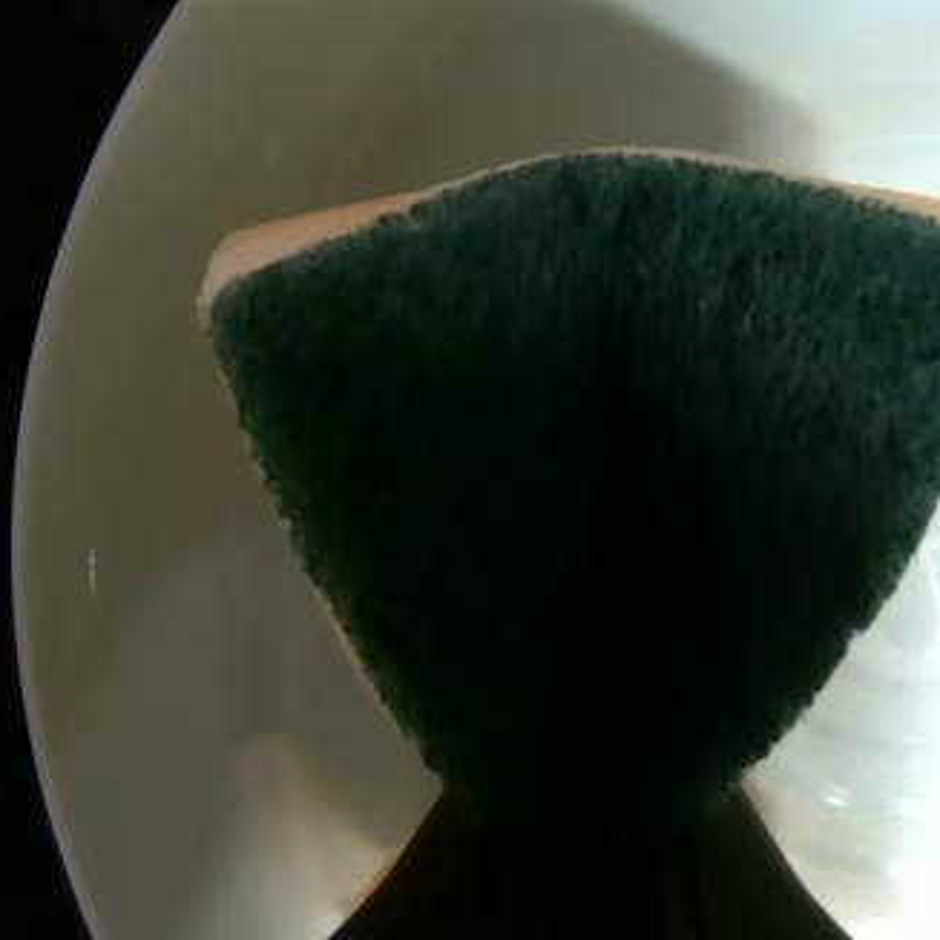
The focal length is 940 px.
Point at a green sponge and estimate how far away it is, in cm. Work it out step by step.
Pixel: (610, 380)
Edges: (548, 158), (800, 710)
Size in the image = √((800 - 548)² + (710 - 158)²) = 607 px
Actual size ≈ 4.7 cm
Depth = focal length × actual size / size in the image = 940 × 4.7 / 607 = 7.3 cm
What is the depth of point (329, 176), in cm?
10.4
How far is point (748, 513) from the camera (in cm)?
7.2
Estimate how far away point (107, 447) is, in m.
0.097
